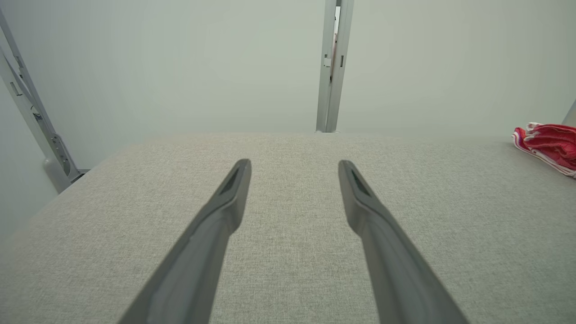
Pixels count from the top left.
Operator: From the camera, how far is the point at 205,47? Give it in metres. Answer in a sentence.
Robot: Looking through the camera, the point at 205,47 is about 0.689 m away.
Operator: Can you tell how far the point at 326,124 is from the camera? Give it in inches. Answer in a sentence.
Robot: Relative to the camera, the point at 326,124 sits at a depth of 32.5 in.
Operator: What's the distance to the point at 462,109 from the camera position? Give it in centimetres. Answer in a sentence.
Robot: In this image, the depth of the point at 462,109 is roughly 80.1 cm.
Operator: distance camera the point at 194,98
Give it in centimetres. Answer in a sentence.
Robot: The z-distance from the camera to the point at 194,98 is 77.0 cm.
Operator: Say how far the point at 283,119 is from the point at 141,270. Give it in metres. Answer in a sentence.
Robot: The estimated distance from the point at 141,270 to the point at 283,119 is 0.663 m.
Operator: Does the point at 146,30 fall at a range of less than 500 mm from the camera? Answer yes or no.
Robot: No.
